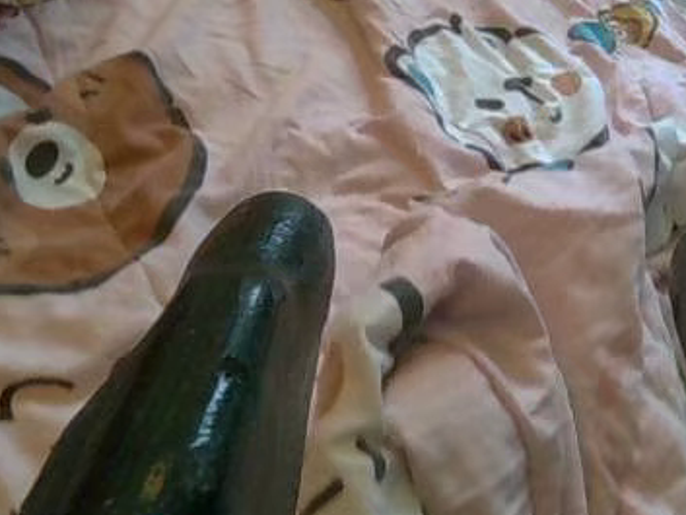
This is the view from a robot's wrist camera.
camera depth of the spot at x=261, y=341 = 7.1 cm
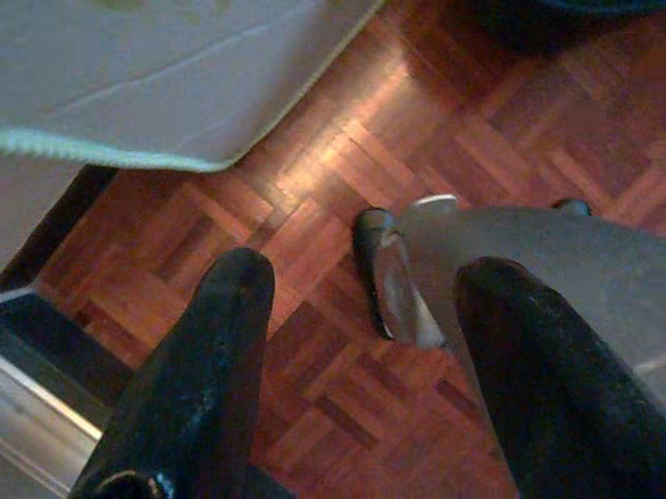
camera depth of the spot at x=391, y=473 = 69.8 cm
